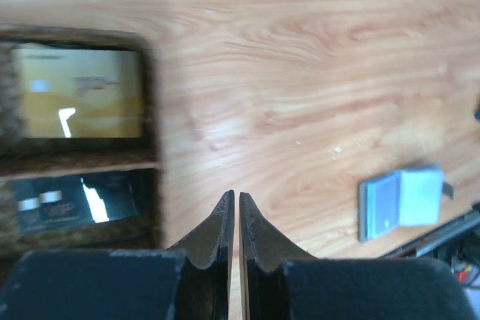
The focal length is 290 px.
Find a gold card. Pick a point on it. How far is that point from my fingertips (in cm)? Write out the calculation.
Where the fingertips would meet: at (236, 196), depth ≈ 14.9 cm
Gold card: at (79, 83), depth ≈ 23.3 cm
Ahead = object depth − fingertip depth = 23.3 − 14.9 = 8.4 cm
Right of the fingertips ≈ -12.8 cm
Down from the fingertips ≈ -8.2 cm
Distance = √(ahead² + right² + down²) = √(8.4² + (-12.8)² + (-8.2)²) = 17.4 cm
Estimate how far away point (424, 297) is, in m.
0.030
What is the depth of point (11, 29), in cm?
17.4
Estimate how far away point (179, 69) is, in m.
0.290
